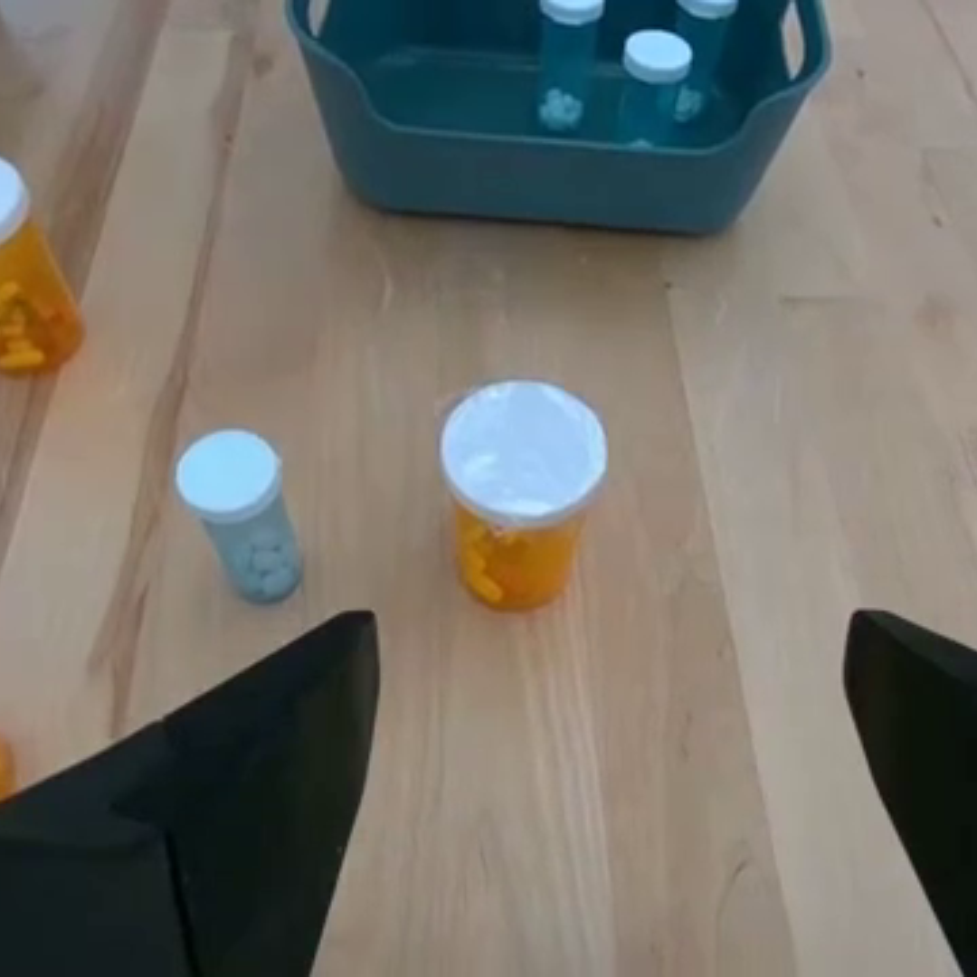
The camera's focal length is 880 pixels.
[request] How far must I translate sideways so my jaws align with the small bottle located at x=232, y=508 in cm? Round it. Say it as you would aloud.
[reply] left by nine centimetres
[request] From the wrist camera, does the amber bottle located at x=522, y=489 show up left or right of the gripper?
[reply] left
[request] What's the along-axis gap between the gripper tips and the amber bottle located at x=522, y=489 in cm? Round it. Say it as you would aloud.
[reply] twelve centimetres
